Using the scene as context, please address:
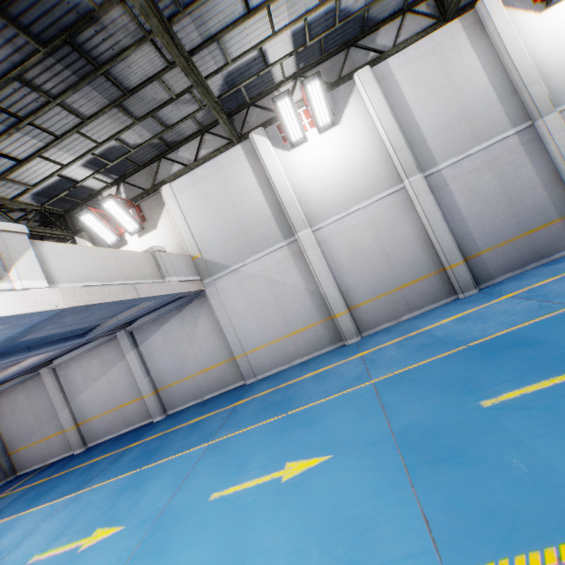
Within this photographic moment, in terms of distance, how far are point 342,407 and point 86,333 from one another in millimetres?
8116

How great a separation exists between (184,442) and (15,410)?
1053 centimetres

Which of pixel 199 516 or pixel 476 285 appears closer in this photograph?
pixel 199 516

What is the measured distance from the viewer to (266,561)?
2.94 m

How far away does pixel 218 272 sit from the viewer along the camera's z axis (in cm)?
1038

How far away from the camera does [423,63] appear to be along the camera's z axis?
29.5 ft

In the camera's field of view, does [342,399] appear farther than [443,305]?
No

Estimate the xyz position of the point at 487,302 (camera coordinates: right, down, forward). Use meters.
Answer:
(5.45, 0.53, 7.51)

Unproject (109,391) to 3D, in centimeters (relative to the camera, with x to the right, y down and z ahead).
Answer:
(-705, 446, 1155)

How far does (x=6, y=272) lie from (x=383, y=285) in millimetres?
9160

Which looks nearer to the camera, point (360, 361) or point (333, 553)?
point (333, 553)

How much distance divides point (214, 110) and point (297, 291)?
606 cm

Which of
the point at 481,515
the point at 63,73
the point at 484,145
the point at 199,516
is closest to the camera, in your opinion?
the point at 481,515

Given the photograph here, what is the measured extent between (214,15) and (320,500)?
32.2 ft

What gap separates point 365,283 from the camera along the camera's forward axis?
9531mm

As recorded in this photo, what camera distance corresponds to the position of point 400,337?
7.86 m

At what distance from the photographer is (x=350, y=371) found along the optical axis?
7062 millimetres

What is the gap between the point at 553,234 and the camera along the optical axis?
856 centimetres

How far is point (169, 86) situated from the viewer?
26.4 ft

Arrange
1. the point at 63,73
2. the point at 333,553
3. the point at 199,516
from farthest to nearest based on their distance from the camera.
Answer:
the point at 63,73 > the point at 199,516 > the point at 333,553

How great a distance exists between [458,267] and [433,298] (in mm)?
1214

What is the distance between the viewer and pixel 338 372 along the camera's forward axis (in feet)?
24.2

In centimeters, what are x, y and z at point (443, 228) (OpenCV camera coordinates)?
(505, -170, 885)
